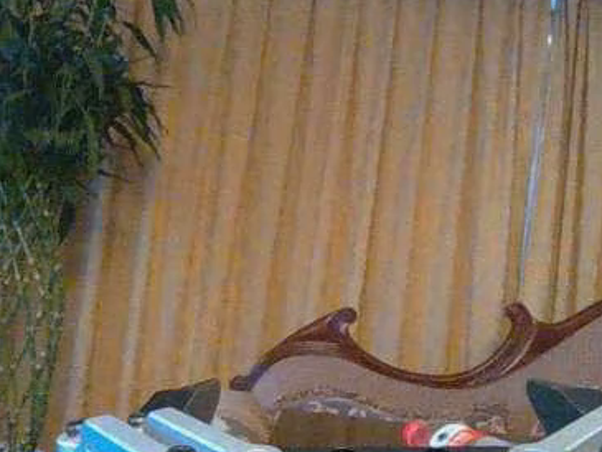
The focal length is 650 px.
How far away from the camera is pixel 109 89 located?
2.028 m

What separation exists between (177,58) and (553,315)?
1.834 metres

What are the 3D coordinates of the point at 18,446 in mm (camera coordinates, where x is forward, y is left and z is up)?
(2005, 856, -671)

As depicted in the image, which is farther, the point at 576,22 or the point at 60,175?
the point at 576,22

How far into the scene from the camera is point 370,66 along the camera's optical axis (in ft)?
8.701

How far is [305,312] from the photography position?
258.1cm

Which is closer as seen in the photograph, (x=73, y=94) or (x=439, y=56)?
(x=73, y=94)

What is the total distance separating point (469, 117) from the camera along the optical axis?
2616 millimetres

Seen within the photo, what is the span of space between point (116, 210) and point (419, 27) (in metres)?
1.440

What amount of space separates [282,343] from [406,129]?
1.066 metres

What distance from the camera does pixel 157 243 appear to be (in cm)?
264.2

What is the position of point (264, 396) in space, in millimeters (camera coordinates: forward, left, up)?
(1991, 109, -525)

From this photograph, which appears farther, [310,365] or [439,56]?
[439,56]

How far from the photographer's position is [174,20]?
2.253 m

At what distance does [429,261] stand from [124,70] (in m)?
1.342

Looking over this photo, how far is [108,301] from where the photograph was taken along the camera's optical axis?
8.621 feet

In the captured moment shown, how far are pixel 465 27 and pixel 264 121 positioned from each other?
0.913 metres

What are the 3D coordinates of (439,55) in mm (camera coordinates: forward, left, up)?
(2641, -569, 699)

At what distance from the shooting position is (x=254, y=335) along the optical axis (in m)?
2.606

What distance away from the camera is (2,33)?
1885 mm

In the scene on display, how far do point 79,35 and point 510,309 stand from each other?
1605 mm
